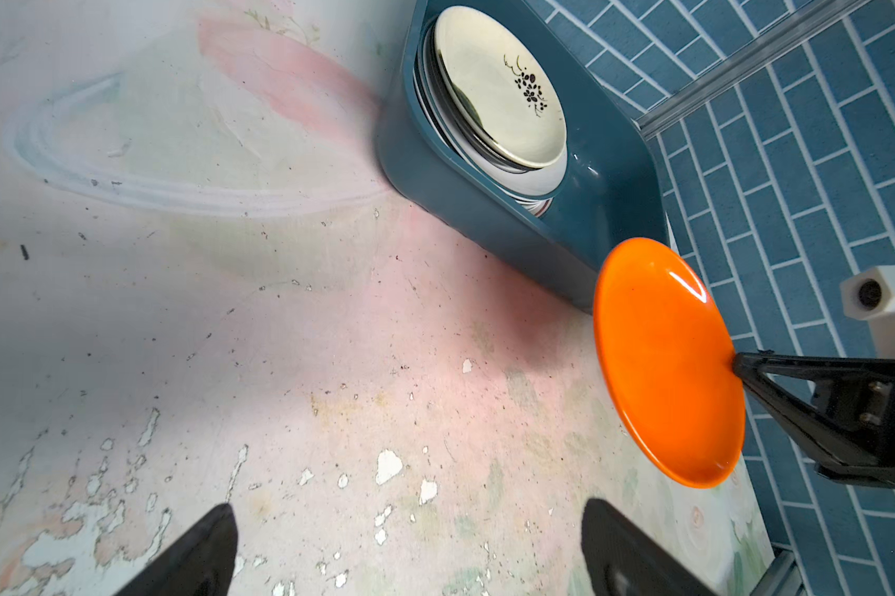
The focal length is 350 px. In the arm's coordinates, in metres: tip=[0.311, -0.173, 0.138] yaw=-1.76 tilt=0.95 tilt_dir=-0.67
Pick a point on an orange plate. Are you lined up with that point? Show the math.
Orange plate: pixel (664, 345)
Spot straight below the gripper: (275, 483)
Error right in the image ≈ 0.217 m
Error up in the image ≈ 0.075 m
Image right, in the arm's axes = (cos(yaw), sin(yaw)) = (cos(-1.76), sin(-1.76)) = (-0.188, -0.982)
Image up, in the arm's axes = (-sin(yaw), cos(yaw)) = (0.982, -0.188)
Move = error right × image right + error up × image up = 0.217 × (-0.188, -0.982) + 0.075 × (0.982, -0.188) = (0.033, -0.227) m
Goal = tip + move = (0.311, -0.173) + (0.033, -0.227) = (0.344, -0.400) m
Length of the move = √(0.033² + (-0.227)²) = 0.229 m
Lined up (within 0.02 m)? 0.229 ≥ 0.02, so no
